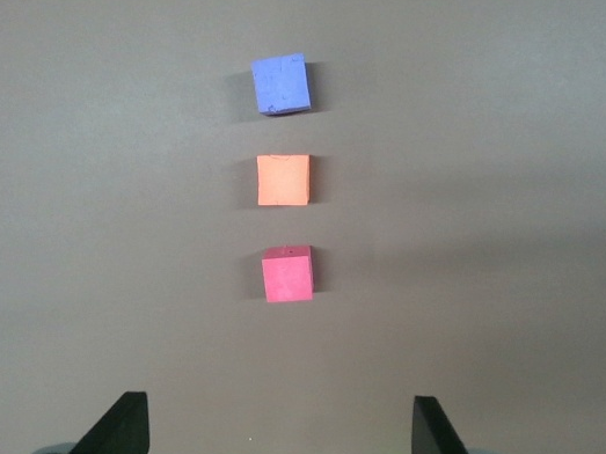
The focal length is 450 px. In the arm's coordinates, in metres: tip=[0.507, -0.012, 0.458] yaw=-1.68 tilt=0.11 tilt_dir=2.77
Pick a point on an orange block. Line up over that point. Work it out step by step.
Orange block: at (280, 171)
Spot straight below the gripper: (311, 230)
Error right in the image ≈ -0.036 m
Error up in the image ≈ 0.083 m
Image right, in the arm's axes = (cos(yaw), sin(yaw)) = (cos(-1.68), sin(-1.68)) = (-0.109, -0.994)
Image up, in the arm's axes = (-sin(yaw), cos(yaw)) = (0.994, -0.109)
Move = error right · image right + error up · image up = -0.036 · (-0.109, -0.994) + 0.083 · (0.994, -0.109) = (0.086, 0.027) m
Target = tip + move = (0.507, -0.012) + (0.086, 0.027) = (0.593, 0.015) m
Distance to move = √(0.086² + 0.027²) = 0.090 m
Lined up already (within 0.02 m)? 0.090 ≥ 0.02, so no
